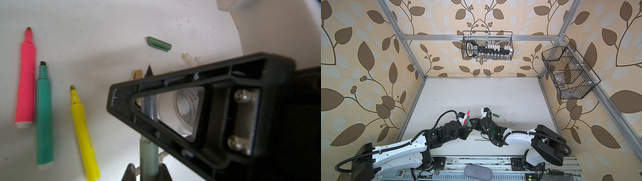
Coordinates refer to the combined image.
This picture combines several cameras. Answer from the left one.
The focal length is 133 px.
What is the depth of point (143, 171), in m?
0.078
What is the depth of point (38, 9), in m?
0.195
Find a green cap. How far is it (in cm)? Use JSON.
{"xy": [159, 44], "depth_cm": 28.1}
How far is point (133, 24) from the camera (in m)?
0.273
